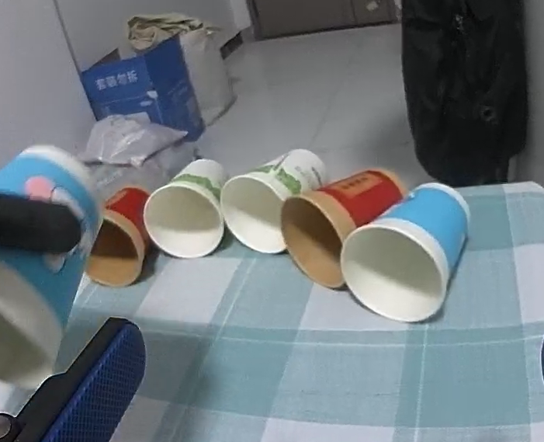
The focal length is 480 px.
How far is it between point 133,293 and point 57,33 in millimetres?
1297

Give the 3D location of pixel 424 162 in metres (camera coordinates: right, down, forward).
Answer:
(0.211, -0.080, 0.636)

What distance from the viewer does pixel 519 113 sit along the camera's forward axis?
545mm

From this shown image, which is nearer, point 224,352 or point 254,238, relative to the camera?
point 224,352

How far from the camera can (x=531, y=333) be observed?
0.253 metres

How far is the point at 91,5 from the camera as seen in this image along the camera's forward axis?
150.8cm

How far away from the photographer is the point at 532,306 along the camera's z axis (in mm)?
267

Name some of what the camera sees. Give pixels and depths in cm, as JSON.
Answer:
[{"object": "black bag", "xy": [458, 18], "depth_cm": 47.8}]

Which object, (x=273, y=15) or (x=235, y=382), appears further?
(x=273, y=15)

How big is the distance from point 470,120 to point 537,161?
0.314ft

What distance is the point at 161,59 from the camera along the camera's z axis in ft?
4.795

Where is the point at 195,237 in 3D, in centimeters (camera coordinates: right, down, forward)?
(-6.7, 1.5, 41.5)

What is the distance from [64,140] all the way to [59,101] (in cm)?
12.6

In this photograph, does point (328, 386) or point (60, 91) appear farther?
point (60, 91)

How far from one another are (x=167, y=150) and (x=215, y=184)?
104.9 cm

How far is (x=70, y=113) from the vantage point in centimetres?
143.5

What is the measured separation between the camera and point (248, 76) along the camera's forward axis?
2.165 m

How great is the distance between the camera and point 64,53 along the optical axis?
1392 mm
